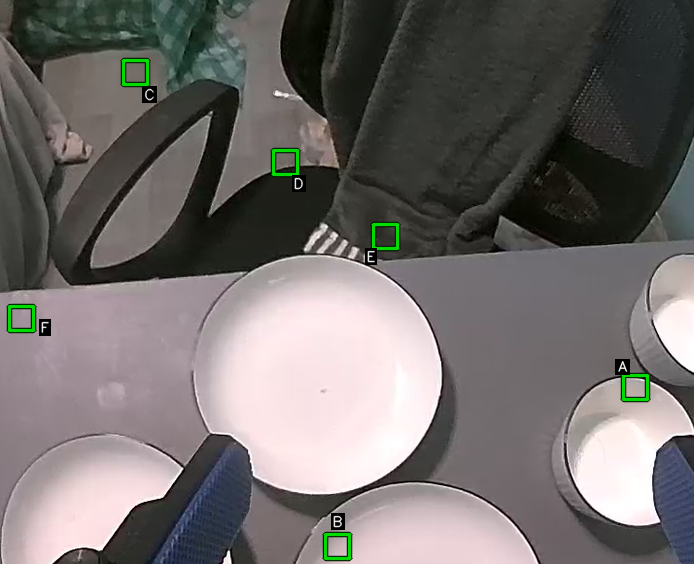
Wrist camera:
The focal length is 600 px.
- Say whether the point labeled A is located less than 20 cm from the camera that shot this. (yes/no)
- No.
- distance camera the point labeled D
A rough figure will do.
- 126 cm.
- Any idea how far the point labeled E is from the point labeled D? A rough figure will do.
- 65 cm.
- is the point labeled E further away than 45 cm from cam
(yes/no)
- Yes.
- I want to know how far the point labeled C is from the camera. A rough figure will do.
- 136 cm.
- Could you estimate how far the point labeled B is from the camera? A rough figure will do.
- 34 cm.
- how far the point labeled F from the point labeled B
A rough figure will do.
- 29 cm.
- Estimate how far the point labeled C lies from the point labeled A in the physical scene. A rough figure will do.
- 137 cm.
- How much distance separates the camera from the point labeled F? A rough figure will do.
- 41 cm.
